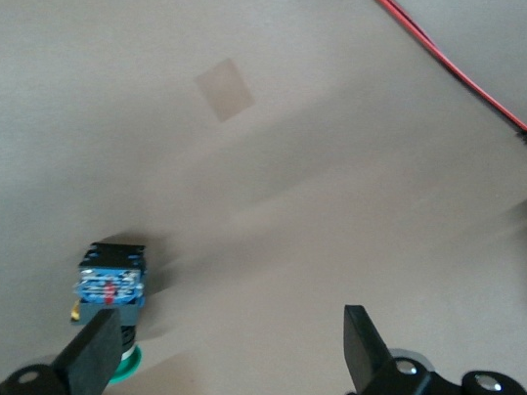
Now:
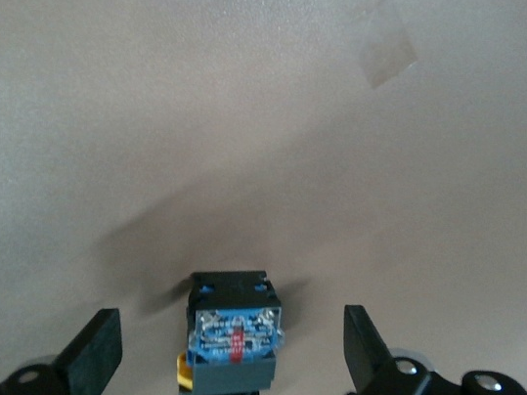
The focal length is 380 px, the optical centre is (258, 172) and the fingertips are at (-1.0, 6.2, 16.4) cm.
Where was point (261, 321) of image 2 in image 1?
[125, 278]
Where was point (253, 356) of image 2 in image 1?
[121, 301]
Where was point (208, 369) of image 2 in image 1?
[89, 307]
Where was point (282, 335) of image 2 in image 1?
[140, 289]
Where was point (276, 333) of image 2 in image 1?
[136, 287]
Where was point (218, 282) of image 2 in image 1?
[105, 250]
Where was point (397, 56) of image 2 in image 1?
[240, 100]
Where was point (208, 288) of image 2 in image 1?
[96, 253]
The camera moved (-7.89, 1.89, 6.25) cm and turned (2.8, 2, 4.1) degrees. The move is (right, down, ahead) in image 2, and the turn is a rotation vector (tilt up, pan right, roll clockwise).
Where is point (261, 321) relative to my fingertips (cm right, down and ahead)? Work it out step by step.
Same point in image 1: (125, 278)
Lens distortion: small
Without the rotation = (125, 278) rotated by (-2.8, -2, -4.1) degrees = (117, 310)
Shift in x = 117 - 261 = -144 px
Pixels from centre = 117 - 258 = -141 px
Depth = (focal length × move right - pixels from centre × move ahead) / shift = (380 × (-7.89) - (-141) × 6.25) / (-144) = (-2998.2 - (-881.25)) / (-144) = -2116.95 / (-144) = 14.7 cm
Right of the camera = (x - centre x) × depth / focal length = (261 - 258) × 14.7 / 380 = 0.1 cm
Down from the camera = (y - centre y) × depth / focal length = (321 - 172) × 14.7 / 380 = 5.8 cm
Offset = (right, down, depth) - fingertips = (0.1, 5.8, 14.7) - (-1.0, 6.2, 16.4) = (1.1, -0.4, -1.7) cm
Would closing now pinch that exact spot? yes
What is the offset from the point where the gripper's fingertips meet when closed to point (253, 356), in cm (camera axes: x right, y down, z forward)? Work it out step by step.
Same point in image 1: (121, 301)
Lens distortion: small
Without the rotation = (121, 301) rotated by (-2.8, -2, -4.1) degrees = (114, 334)
Shift in x = 114 - 253 = -139 px
Pixels from centre = 114 - 258 = -144 px
Depth = (focal length × move right - pixels from centre × move ahead) / shift = (380 × (-7.89) - (-144) × 6.25) / (-139) = (-2998.2 - (-900)) / (-139) = -2098.2 / (-139) = 15.1 cm
Right of the camera = (x - centre x) × depth / focal length = (253 - 258) × 15.1 / 380 = -0.2 cm
Down from the camera = (y - centre y) × depth / focal length = (356 - 172) × 15.1 / 380 = 7.3 cm
Offset = (right, down, depth) - fingertips = (-0.2, 7.3, 15.1) - (-1.0, 6.2, 16.4) = (0.8, 1.1, -1.3) cm
Would closing now pinch that exact spot? maybe
